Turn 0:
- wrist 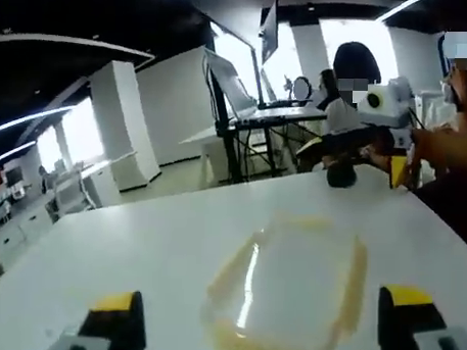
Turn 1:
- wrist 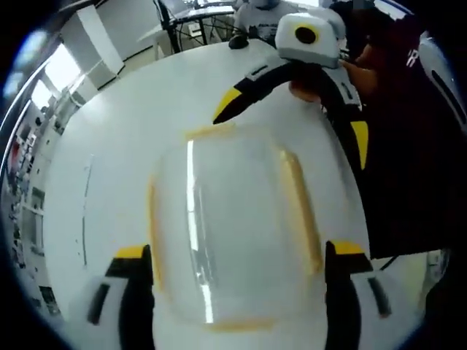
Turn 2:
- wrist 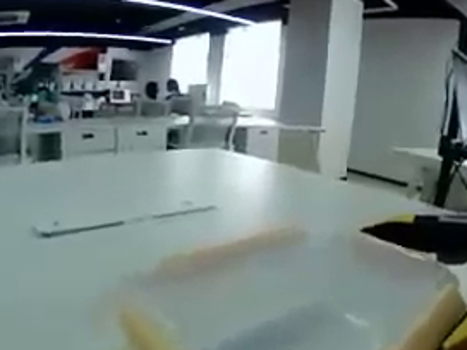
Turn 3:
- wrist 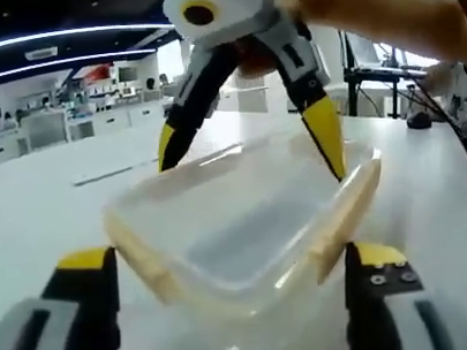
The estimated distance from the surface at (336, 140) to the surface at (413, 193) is 0.20 m.
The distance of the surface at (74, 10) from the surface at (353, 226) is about 5.02 m.
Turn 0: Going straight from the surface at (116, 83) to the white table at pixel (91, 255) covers 4.21 m.
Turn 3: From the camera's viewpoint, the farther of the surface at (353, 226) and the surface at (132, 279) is the surface at (132, 279).
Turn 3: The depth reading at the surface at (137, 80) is 4.96 m.
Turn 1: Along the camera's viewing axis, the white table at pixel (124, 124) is 0.31 m out.
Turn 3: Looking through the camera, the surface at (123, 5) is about 3.42 m away.
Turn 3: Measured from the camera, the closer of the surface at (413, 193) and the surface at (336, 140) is the surface at (336, 140).
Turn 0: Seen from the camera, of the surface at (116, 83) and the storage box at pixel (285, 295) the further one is the surface at (116, 83).
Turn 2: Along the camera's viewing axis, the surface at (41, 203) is 0.59 m out.
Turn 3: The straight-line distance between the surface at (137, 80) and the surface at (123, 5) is 1.85 m.
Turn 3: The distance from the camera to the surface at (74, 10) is 2.94 m.
